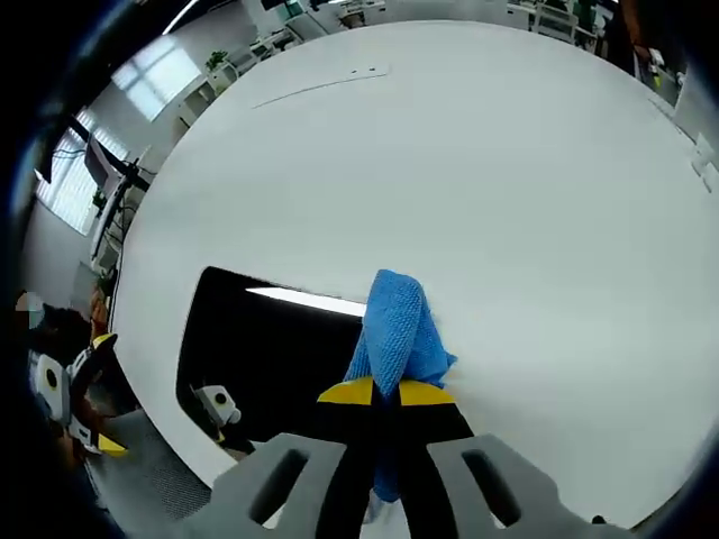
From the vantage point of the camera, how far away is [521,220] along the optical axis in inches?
5.72

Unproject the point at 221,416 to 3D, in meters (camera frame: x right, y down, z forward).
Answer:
(-0.128, 0.122, 0.143)

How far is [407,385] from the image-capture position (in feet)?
0.300

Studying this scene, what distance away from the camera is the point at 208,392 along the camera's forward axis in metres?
0.153

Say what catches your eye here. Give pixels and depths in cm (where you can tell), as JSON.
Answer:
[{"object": "white table", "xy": [506, 192], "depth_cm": 15.6}, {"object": "mirror", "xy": [270, 348]}, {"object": "folded blue cloth", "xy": [396, 337], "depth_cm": 9.7}]

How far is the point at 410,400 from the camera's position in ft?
0.270

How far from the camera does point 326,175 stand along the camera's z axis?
0.208 meters

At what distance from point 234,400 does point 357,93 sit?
38.7 centimetres

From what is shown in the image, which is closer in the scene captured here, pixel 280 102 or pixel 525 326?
pixel 525 326

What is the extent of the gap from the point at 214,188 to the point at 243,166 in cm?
5.8

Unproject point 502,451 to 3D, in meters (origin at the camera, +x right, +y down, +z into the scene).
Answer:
(0.039, 0.054, 0.048)

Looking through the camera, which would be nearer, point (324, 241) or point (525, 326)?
point (525, 326)

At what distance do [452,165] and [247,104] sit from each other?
0.517 m

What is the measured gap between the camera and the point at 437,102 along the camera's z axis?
0.713 ft

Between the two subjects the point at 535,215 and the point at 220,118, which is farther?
the point at 220,118

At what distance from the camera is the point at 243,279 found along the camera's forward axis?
18.3 centimetres

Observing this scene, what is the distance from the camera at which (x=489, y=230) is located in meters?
0.149

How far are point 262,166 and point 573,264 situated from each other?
33.1 centimetres
